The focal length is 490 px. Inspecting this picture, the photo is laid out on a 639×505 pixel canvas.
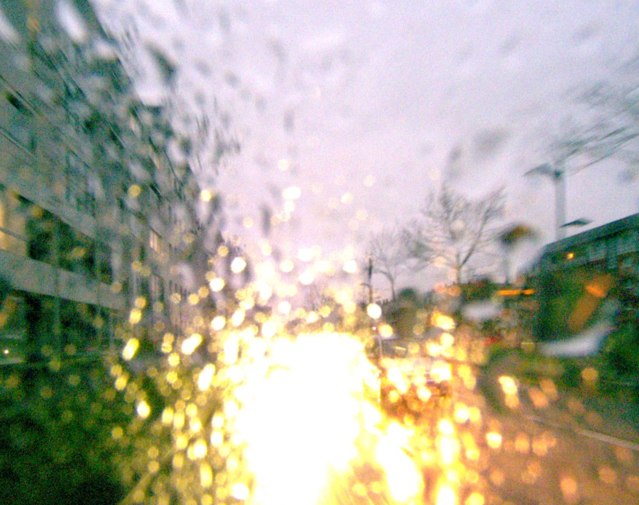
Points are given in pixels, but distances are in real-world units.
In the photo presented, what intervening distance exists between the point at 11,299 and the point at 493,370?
59.4 feet

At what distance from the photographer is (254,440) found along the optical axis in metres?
7.84

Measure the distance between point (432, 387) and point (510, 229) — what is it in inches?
603

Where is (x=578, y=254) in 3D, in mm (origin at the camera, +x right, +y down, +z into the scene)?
(36377, 960, 76244)

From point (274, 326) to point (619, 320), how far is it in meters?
44.9

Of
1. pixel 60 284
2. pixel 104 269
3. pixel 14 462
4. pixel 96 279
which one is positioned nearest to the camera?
pixel 14 462

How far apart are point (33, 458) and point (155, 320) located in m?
34.7

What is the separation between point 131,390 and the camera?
11721mm

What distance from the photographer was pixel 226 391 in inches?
572

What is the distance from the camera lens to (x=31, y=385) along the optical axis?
12.3 meters

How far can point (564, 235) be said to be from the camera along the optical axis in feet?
51.4

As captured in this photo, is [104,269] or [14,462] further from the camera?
[104,269]

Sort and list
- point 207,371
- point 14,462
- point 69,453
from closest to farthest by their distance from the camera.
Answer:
point 14,462
point 69,453
point 207,371

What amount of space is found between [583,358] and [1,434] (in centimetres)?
1402

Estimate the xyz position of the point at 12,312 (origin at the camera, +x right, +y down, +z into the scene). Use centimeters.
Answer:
(-1244, 234, 1864)

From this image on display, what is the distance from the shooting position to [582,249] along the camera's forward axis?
7640 cm

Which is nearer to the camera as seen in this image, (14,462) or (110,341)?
(14,462)

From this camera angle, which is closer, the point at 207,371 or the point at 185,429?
the point at 185,429

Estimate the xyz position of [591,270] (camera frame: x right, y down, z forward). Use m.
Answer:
(36.52, 3.22, 72.59)

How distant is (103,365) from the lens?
20.9m

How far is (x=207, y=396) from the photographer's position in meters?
12.5

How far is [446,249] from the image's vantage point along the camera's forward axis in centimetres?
2563

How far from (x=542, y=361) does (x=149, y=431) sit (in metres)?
12.8
